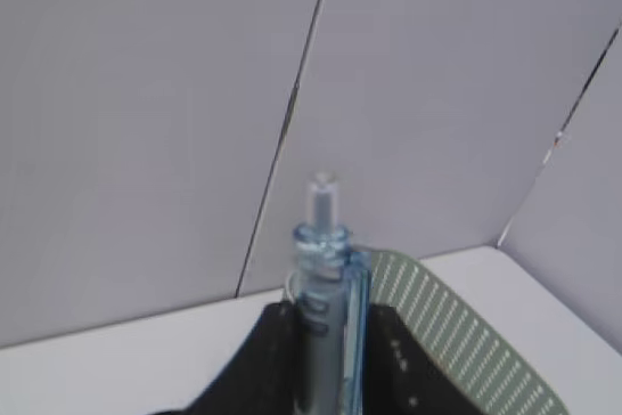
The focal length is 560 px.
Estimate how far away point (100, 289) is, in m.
0.428
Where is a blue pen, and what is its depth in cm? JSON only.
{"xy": [328, 284], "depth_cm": 10.3}
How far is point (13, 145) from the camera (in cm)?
32.8
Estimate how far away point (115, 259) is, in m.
0.418
